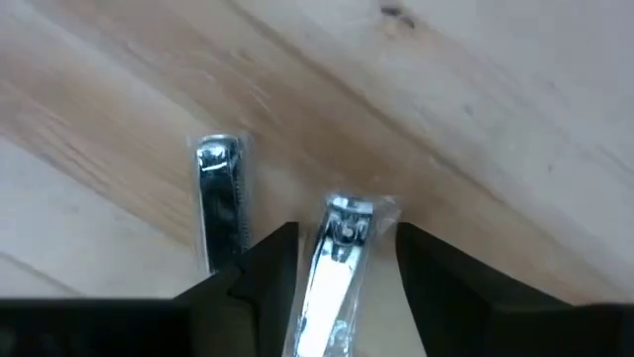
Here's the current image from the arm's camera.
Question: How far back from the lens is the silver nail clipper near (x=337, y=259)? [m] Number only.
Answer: 0.109

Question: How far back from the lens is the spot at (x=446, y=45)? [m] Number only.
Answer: 0.090

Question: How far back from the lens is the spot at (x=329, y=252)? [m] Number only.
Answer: 0.108

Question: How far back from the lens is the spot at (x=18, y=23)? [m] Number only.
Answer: 0.094

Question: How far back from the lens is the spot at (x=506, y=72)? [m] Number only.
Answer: 0.092

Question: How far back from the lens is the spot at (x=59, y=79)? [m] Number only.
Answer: 0.099

